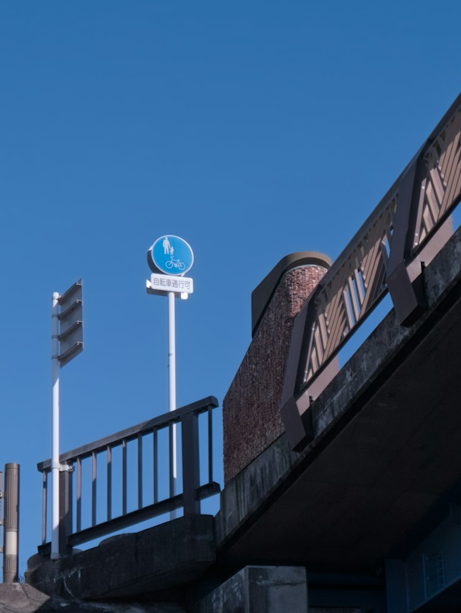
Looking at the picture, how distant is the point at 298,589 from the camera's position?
9752 mm

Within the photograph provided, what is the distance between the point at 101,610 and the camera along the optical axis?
422 inches

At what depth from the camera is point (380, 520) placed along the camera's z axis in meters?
10.0

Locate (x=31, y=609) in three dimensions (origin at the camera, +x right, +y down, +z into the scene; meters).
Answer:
(-1.98, 3.02, 10.52)

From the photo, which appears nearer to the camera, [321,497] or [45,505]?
[321,497]

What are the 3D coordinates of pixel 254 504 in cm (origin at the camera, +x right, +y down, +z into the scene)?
(23, 185, 991)

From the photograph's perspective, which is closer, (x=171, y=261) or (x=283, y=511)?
(x=283, y=511)

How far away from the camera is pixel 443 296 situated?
7.36 m

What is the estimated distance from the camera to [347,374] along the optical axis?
8.55m

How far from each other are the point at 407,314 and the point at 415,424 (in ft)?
4.55

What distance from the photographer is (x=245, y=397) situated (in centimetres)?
1145

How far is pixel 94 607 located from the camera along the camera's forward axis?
10.8 metres

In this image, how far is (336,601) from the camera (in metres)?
10.9

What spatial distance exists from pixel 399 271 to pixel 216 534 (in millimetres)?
4210

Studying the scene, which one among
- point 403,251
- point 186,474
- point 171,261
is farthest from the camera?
point 171,261

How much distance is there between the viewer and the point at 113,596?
1097 cm

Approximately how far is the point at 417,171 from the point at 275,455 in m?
3.09

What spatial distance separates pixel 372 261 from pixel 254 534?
3.25 metres

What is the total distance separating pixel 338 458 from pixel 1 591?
403 centimetres

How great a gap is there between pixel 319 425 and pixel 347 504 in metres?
1.21

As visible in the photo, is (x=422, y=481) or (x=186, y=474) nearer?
(x=422, y=481)

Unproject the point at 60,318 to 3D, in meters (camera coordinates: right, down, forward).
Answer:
(-2.29, 0.16, 14.37)

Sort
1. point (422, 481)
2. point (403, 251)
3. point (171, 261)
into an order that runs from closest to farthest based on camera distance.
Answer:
point (403, 251) < point (422, 481) < point (171, 261)
